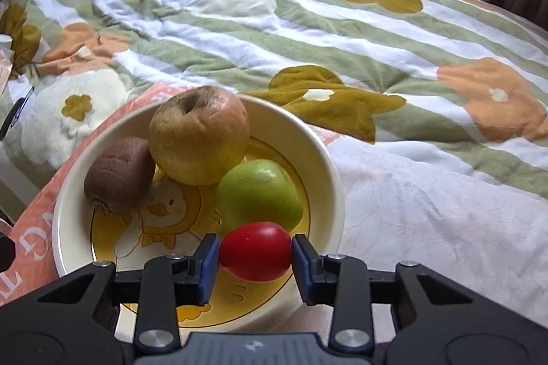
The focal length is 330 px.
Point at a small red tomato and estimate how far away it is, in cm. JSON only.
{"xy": [255, 250], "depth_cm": 13.1}
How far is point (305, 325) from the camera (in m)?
0.185
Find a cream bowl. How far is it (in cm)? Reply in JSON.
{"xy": [333, 174], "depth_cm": 21.2}
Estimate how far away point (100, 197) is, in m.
0.216
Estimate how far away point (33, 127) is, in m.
0.569
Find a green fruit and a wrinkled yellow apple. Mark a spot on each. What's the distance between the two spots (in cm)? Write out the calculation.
Green fruit: at (259, 192), depth ≈ 18.9 cm
Wrinkled yellow apple: at (200, 134), depth ≈ 20.4 cm
Difference across the image ≈ 5.0 cm
Depth difference = 20.4 - 18.9 = 1.5 cm
Distance = sqrt(difference across the image^2 + depth difference^2) = sqrt(5.0^2 + 1.5^2) = 5.2 cm
